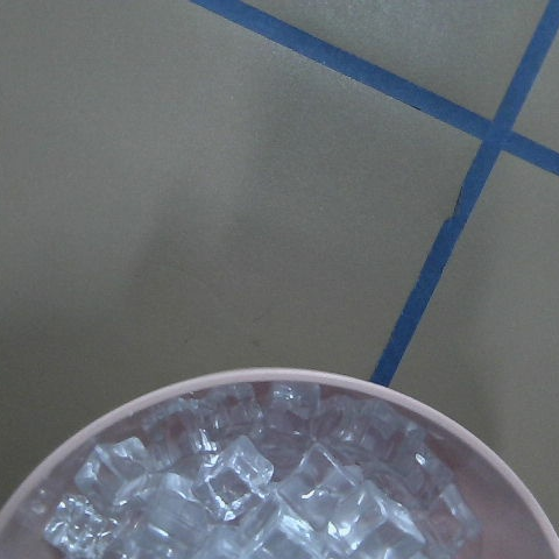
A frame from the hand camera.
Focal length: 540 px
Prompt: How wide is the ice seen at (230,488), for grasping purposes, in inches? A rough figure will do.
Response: around 1 inch

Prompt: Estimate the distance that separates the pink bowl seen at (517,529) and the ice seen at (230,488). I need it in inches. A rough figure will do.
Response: around 4 inches

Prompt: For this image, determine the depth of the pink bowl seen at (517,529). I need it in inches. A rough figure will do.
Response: around 7 inches

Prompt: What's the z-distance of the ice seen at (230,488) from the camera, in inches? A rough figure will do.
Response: around 8 inches

